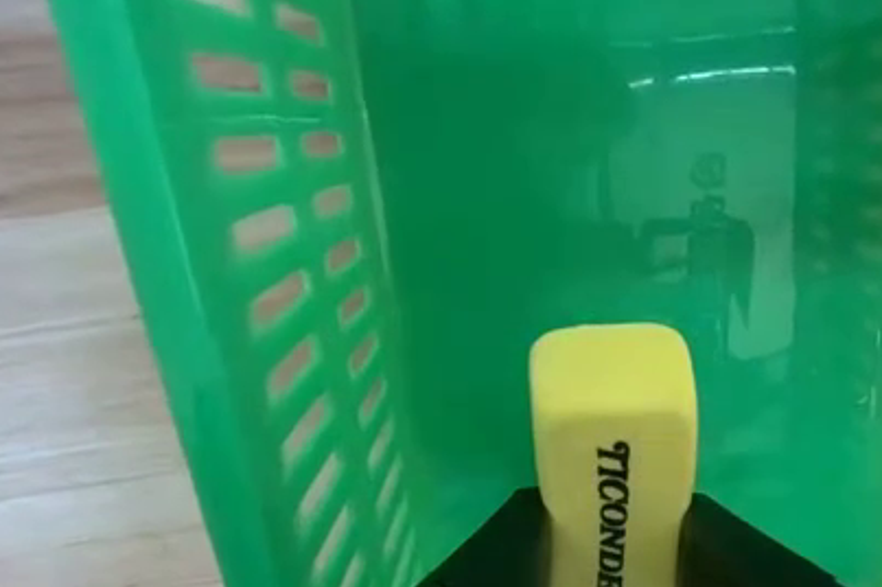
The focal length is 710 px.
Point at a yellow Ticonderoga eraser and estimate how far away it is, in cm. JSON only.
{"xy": [609, 371], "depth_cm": 9.2}
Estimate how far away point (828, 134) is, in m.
0.114
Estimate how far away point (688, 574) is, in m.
0.092
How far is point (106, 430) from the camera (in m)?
0.117
